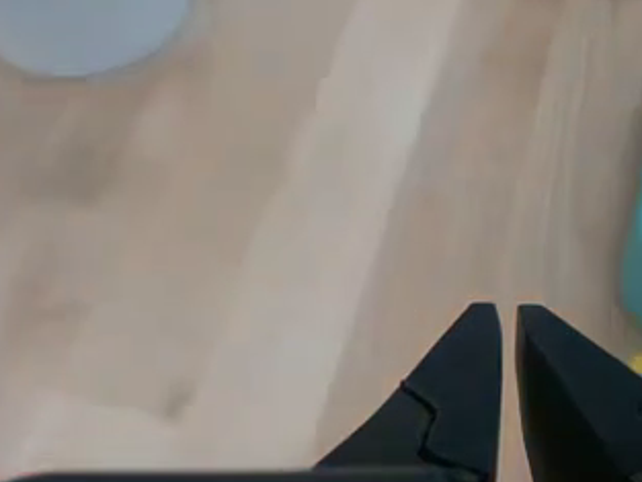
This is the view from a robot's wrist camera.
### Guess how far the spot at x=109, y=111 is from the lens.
11.4 in

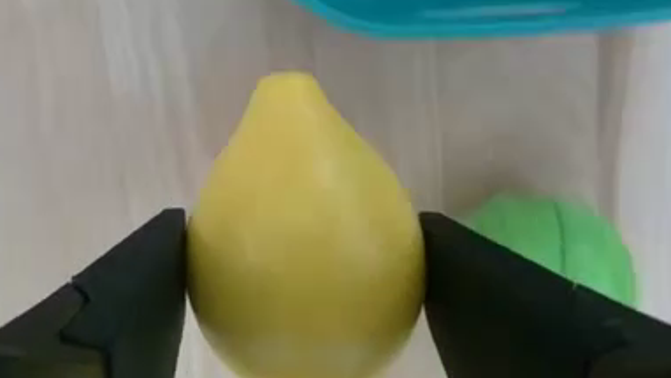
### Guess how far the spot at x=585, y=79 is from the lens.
6.8 in

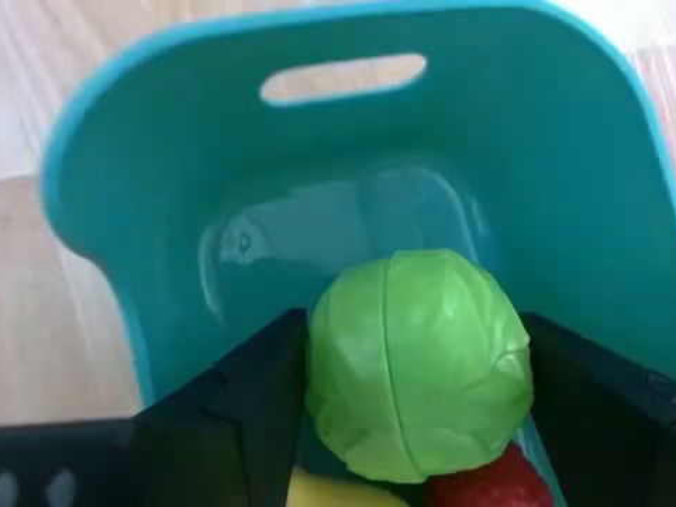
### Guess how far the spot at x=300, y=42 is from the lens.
3.0 in

